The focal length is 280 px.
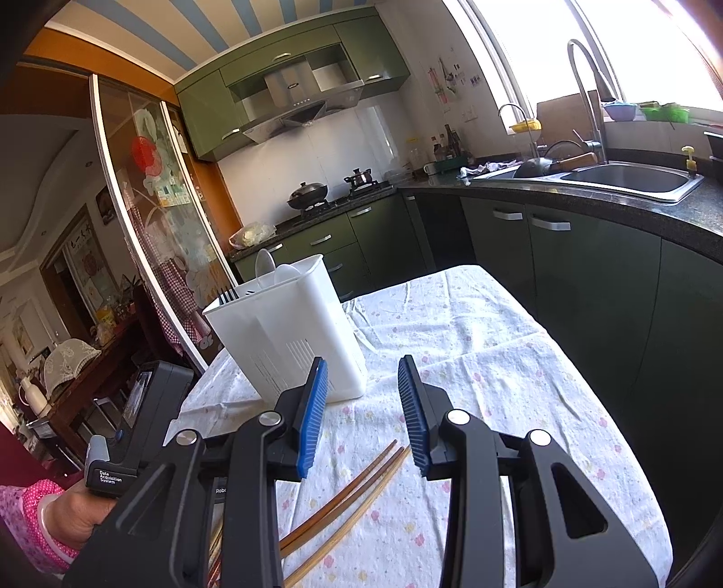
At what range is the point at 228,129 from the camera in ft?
5.362

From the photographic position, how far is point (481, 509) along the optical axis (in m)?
0.042

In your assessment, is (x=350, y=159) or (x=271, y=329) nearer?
(x=271, y=329)

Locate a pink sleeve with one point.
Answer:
(32,522)

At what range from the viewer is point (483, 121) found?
50.72 inches

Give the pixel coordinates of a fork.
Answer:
(227, 295)

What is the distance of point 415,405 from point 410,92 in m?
2.489

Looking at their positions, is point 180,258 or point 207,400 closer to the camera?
point 207,400

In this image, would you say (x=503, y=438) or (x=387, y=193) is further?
(x=387, y=193)

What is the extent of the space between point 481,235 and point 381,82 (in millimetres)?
1625

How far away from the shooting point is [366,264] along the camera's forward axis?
77.47 inches

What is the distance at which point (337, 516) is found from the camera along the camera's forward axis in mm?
178

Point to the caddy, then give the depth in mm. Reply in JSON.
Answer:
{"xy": [289, 335], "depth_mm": 270}

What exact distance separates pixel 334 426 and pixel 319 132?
7.810ft

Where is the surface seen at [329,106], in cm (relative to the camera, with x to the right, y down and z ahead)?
(-23.5, -151.5, 180.8)

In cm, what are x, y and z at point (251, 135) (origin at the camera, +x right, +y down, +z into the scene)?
(-81.1, -122.7, 171.9)

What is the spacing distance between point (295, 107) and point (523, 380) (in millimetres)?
2045

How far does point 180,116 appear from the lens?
4.996 feet

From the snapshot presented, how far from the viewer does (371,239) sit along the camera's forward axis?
6.232 ft

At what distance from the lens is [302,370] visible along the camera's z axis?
0.955 feet
